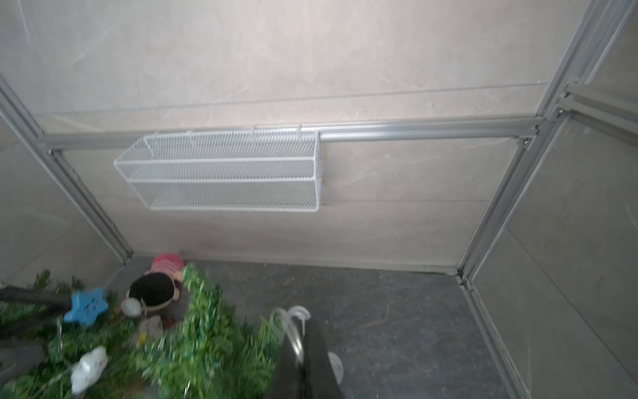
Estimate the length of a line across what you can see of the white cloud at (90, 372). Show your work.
Physical size ~ 4.0 cm
Edges: (78, 362), (98, 379)
Size in pixels = sqrt((98 - 78)**2 + (379 - 362)**2) = 26 px
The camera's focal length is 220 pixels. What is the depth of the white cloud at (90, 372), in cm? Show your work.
Distance from the camera = focal length * physical size / size in pixels = 220 * 4.0 / 26 = 33.8 cm
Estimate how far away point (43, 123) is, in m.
0.582
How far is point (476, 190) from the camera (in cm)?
52.6
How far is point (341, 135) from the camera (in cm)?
47.2
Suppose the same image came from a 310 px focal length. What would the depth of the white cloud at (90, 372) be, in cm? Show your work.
Distance from the camera = focal length * physical size / size in pixels = 310 * 4.0 / 26 = 47.7 cm
